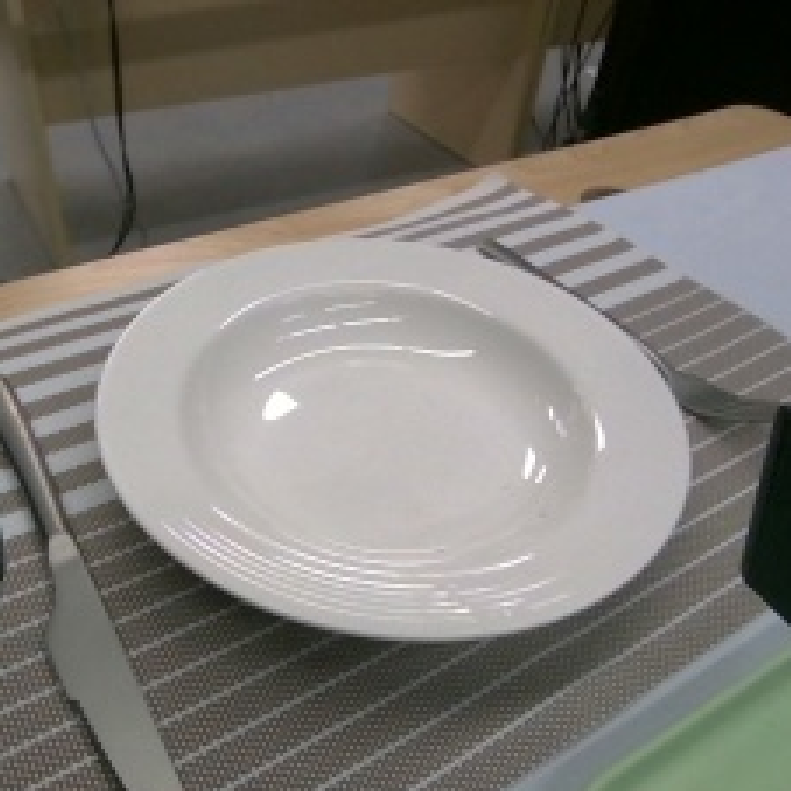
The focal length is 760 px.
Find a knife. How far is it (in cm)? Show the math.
Position in the image: (92, 659)
Endpoints: (49, 619), (100, 597)
Span in the image = √((100 − 49)² + (619 − 597)²) = 56 px
True span ≈ 1.7 cm
Distance = focal length × true span / span in the image = 760 × 1.7 / 56 = 23.1 cm
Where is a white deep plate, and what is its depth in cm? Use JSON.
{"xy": [390, 428], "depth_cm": 30.4}
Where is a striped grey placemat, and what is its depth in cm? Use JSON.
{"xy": [337, 736], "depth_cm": 21.8}
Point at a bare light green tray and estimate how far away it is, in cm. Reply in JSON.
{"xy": [789, 761], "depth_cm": 21.3}
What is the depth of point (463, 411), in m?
0.311
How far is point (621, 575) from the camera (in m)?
0.219
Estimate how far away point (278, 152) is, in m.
2.186
